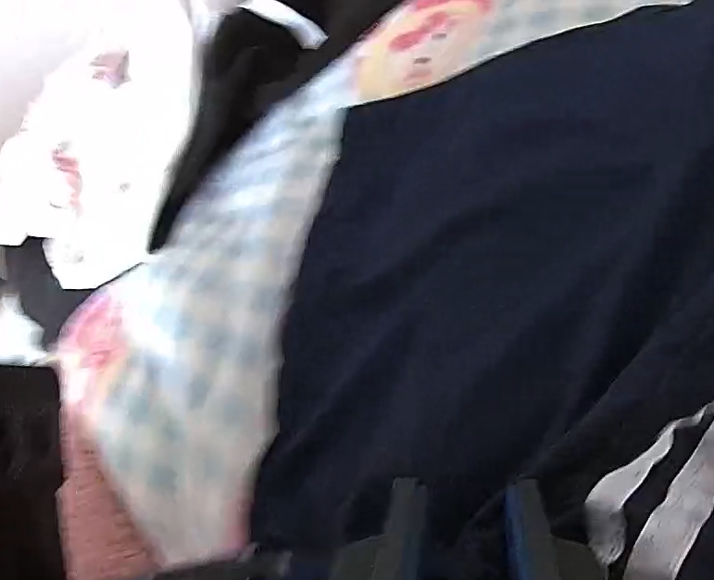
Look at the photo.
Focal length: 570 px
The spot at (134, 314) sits 35.4 centimeters from the camera.
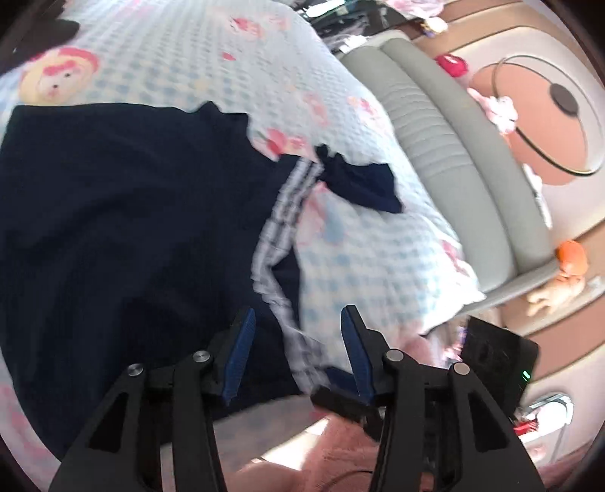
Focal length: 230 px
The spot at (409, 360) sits 7.2 centimeters from the camera.
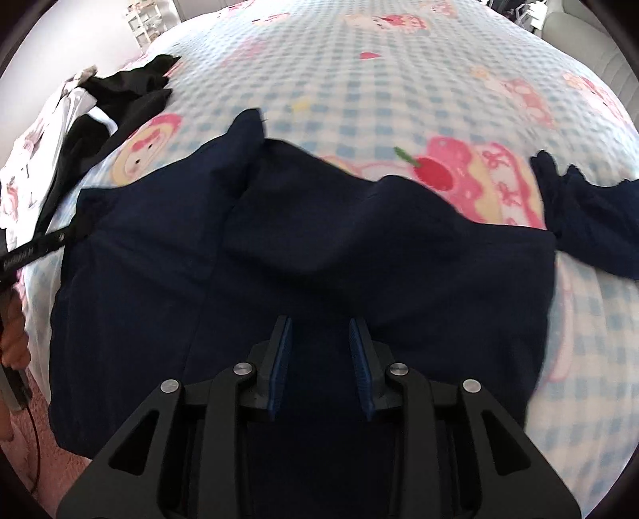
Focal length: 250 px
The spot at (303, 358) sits 10.6 centimeters from the camera.
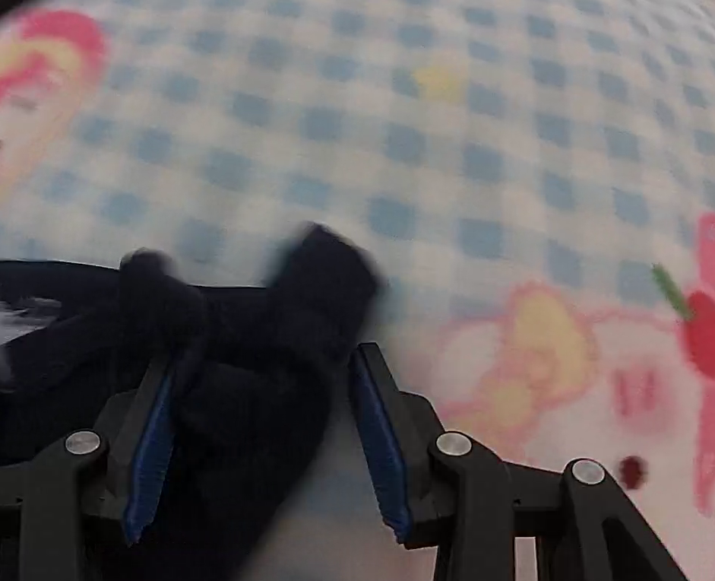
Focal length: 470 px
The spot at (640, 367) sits 12.7 centimeters from the camera.
